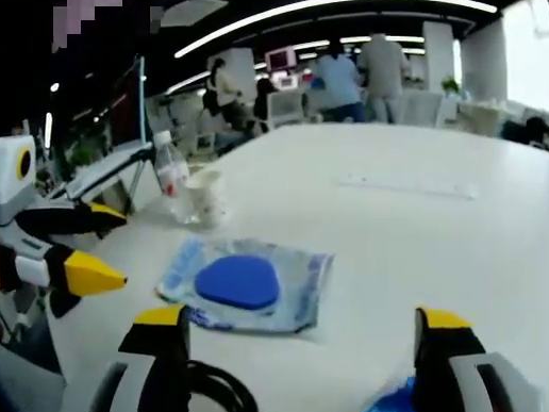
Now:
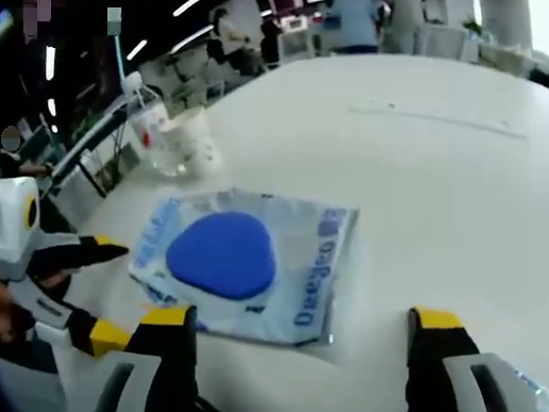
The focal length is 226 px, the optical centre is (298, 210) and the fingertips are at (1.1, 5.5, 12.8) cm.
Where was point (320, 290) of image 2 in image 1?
[310, 299]
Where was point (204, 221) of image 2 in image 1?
[225, 260]
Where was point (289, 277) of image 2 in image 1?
[290, 293]
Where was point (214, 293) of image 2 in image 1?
[235, 305]
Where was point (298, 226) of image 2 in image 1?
[294, 264]
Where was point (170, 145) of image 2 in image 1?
[193, 198]
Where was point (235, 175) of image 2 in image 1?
[244, 226]
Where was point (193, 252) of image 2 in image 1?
[217, 280]
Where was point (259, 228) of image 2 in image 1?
[267, 265]
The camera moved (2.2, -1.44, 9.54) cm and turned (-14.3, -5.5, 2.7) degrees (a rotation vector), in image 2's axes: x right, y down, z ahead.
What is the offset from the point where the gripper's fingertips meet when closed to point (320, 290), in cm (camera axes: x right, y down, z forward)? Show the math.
In image 1: (310, 299)
Lens distortion: small
Without the rotation = (310, 299) rotated by (14.3, 5.5, -2.7) degrees = (333, 238)
Shift in y = 238 - 290 = -52 px
Pixels from centre = 238 - 210 = 28 px
Depth = (focal length * move down - pixels from centre * move ahead) / shift = (226 * (-1.44) - 28 * 9.54) / (-52) = (-325.44 - 267.12) / (-52) = -592.56 / (-52) = 11.4 cm
Right of the camera ≈ 1.2 cm
Down from the camera ≈ 4.3 cm
Offset = (right, down, depth) - fingertips = (1.2, 4.3, 11.4) - (1.1, 5.5, 12.8) = (0.1, -1.2, -1.4) cm
Would closing now pinch that exact spot? maybe
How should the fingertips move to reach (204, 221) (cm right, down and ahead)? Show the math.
In image 1: (225, 260)
Lens distortion: small
Without the rotation = (225, 260) rotated by (14.3, 5.5, -2.7) degrees = (251, 205)
Shift in x = 251 - 204 = 47 px
Pixels from centre = 251 - 298 = -47 px
Depth = (focal length * move right - pixels from centre * move ahead) / shift = (226 * 2.2 - (-47) * 9.54) / 47 = (497.2 - (-448.38)) / 47 = 945.58 / 47 = 20.1 cm
Right of the camera ≈ -8.9 cm
Down from the camera ≈ 1.1 cm
Offset = (right, down, depth) - fingertips = (-8.9, 1.1, 20.1) - (1.1, 5.5, 12.8) = (-10.0, -4.4, 7.3) cm
Would closing now pinch that exact spot? no
